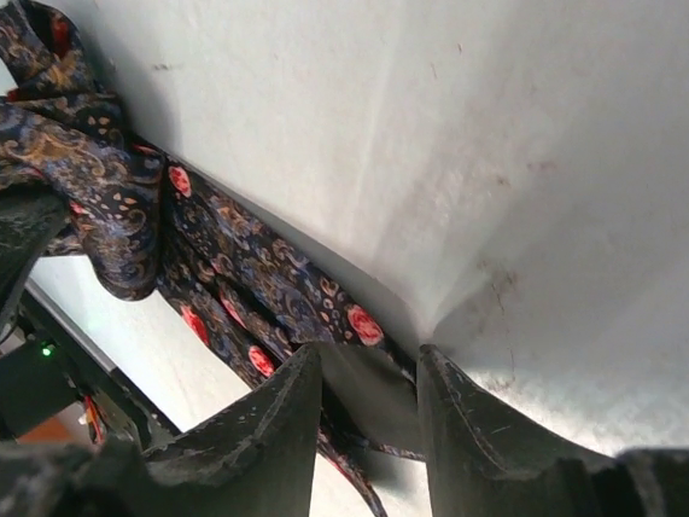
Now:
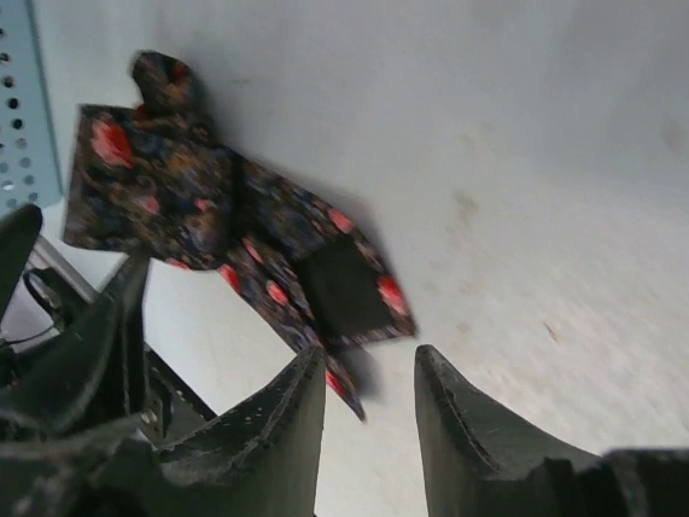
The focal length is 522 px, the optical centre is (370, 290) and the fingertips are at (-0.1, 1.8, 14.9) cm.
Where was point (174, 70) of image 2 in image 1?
[52, 31]
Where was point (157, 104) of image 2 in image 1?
[36, 91]
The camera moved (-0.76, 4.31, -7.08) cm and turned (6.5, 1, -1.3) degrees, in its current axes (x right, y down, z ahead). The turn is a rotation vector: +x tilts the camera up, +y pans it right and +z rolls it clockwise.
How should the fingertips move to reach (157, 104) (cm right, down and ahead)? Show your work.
In image 1: (36, 91)
Lens distortion: small
Corrected for the turn = (36, 91) rotated by (-6.5, -1, 1.3) degrees = (39, 147)
Parallax in x = 39 − 157 = -118 px
Pixels from centre = 39 − 370 = -331 px
Depth = (focal length × move right − pixels from centre × move ahead) / parallax = (522 × (-0.76) − (-331) × (-7.08)) / (-118) = (-396.72 − 2343.48) / (-118) = -2740.2 / (-118) = 23.2 cm
Right of the camera = (x − centre x) × depth / focal length = (157 − 370) × 23.2 / 522 = -9.5 cm
Down from the camera = (y − centre y) × depth / focal length = (104 − 290) × 23.2 / 522 = -8.3 cm
Offset = (right, down, depth) − fingertips = (-9.5, -8.3, 23.2) − (-0.1, 1.8, 14.9) = (-9.4, -10.1, 8.3) cm
Would closing now pinch that exact spot? no
